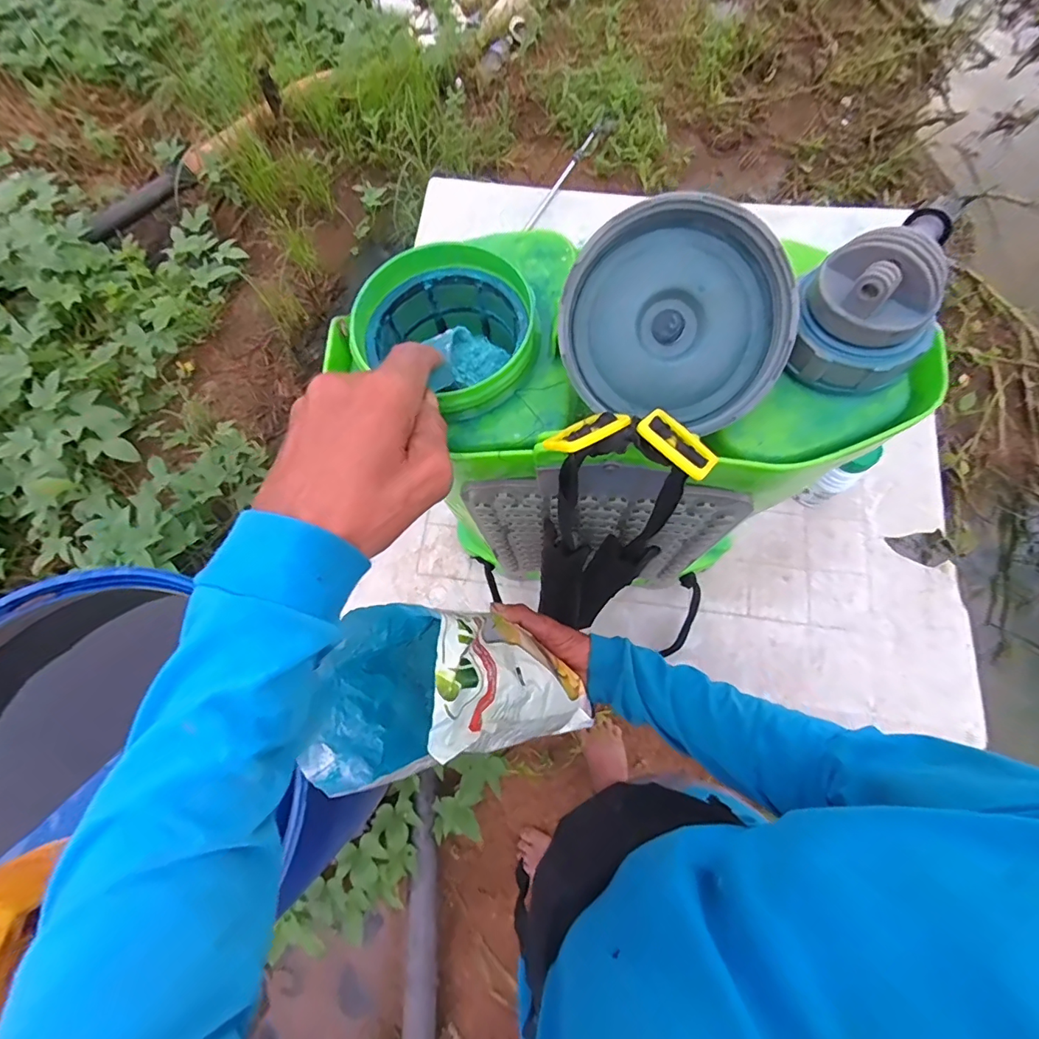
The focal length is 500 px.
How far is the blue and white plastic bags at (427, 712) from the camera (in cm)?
38.7
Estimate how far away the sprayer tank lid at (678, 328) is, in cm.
29.2
